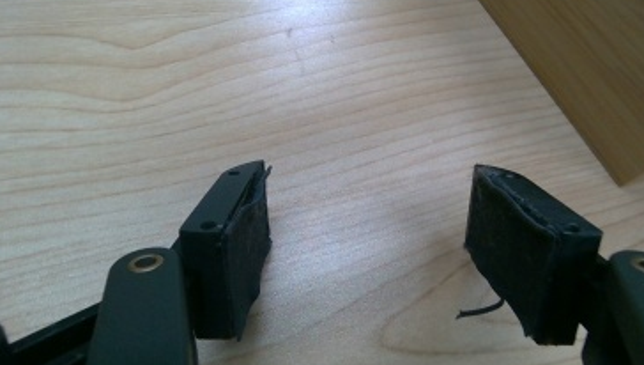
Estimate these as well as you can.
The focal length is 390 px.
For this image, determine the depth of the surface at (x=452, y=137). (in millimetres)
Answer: 134 mm
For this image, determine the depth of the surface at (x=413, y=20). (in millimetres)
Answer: 164 mm
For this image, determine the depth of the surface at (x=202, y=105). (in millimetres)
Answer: 131 mm
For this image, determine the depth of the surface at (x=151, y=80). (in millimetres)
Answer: 135 mm
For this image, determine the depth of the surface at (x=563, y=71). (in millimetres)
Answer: 140 mm
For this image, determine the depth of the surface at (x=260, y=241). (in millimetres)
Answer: 86 mm
